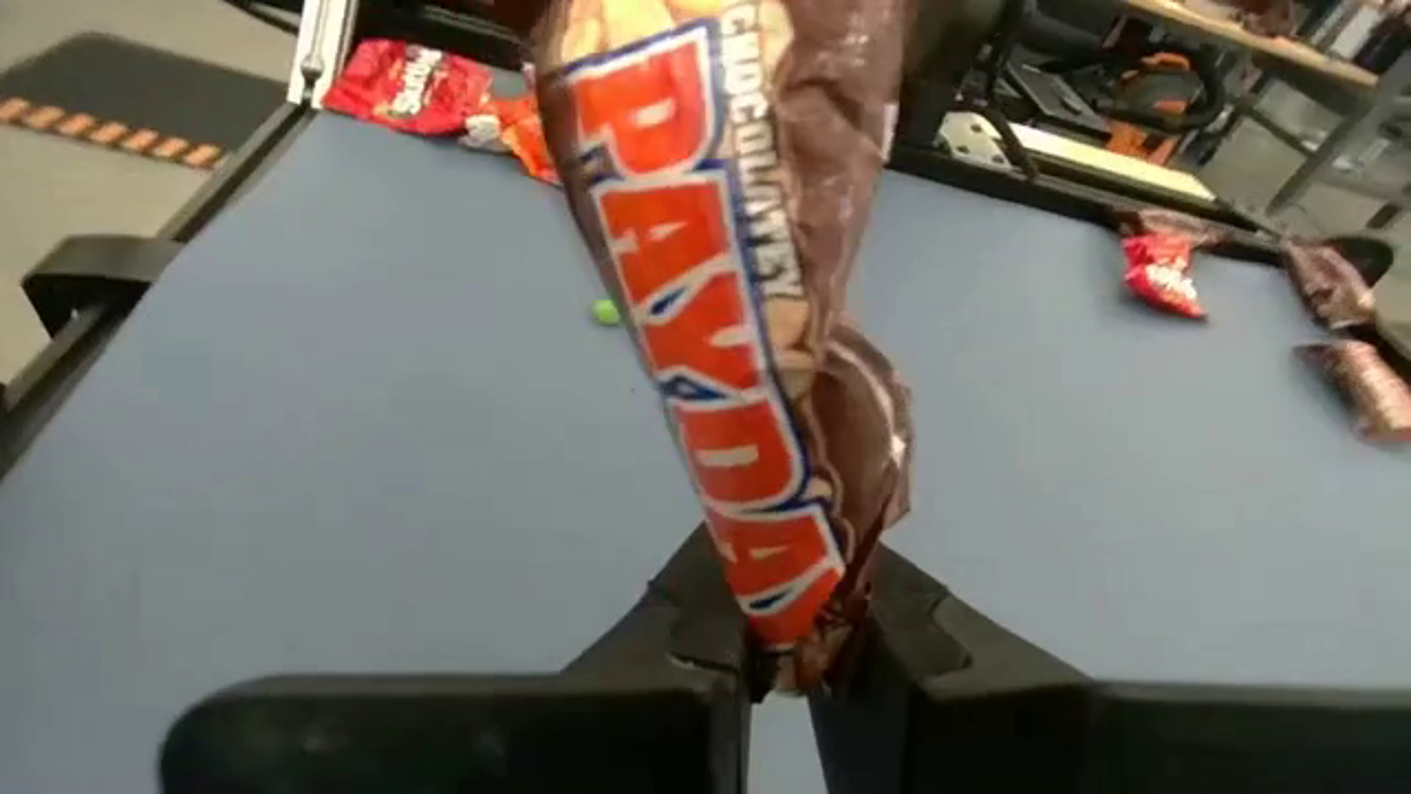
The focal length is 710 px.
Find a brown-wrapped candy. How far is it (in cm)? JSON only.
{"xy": [717, 100], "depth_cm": 5.6}
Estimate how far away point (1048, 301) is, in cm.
44.2
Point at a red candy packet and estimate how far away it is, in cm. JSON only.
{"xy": [413, 89], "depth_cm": 38.2}
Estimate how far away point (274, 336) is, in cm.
25.5
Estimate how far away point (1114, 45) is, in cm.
290.6
